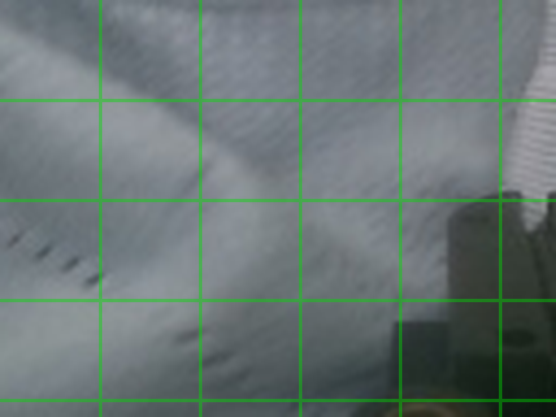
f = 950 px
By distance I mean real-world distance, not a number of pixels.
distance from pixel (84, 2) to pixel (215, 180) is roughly 1.8in
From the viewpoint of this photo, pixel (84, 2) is 6.2in away.
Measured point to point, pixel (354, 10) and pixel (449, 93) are 0.9in apart.
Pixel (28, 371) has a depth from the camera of 4.5in.
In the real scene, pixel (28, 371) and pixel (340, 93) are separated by 2.6in, point to point.
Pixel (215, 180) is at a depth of 5.1in.
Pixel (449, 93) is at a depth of 5.8in.
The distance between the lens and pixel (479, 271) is 3.6in.
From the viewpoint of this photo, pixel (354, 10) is 6.1in away.
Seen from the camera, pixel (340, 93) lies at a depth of 6.0in.
